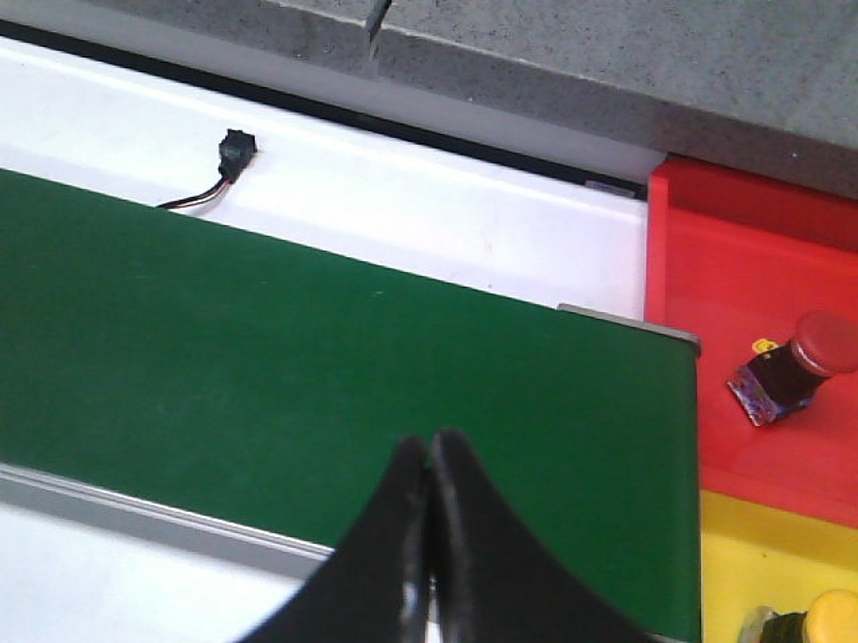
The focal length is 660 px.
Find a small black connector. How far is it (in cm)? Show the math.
Location: (236, 148)
Edges: (220, 145), (248, 163)
Size in the image = √((248 - 220)² + (163 - 145)²) = 33 px
Actual size ≈ 2.2 cm
Distance from the camera = focal length × actual size / size in the image = 660 × 2.2 / 33 = 44.0 cm
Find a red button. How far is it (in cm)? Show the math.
Location: (826, 335)
Edges: (825, 311), (825, 375)
Size in the image = 375 - 311 = 64 px
Actual size ≈ 3.6 cm
Distance from the camera = focal length × actual size / size in the image = 660 × 3.6 / 64 = 37.1 cm
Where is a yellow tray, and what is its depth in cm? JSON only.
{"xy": [770, 556], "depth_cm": 35.9}
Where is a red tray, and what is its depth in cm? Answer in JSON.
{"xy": [748, 253], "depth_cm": 48.6}
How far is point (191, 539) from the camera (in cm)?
30.2
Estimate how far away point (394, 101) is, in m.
0.49
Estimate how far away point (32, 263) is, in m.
0.33
